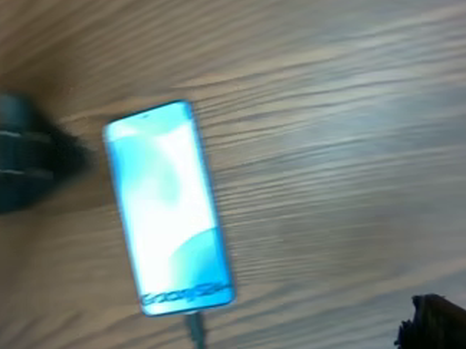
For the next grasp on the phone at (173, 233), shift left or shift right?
left
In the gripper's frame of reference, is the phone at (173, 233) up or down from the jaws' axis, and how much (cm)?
13.9 down
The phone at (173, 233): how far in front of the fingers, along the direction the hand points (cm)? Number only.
22.6
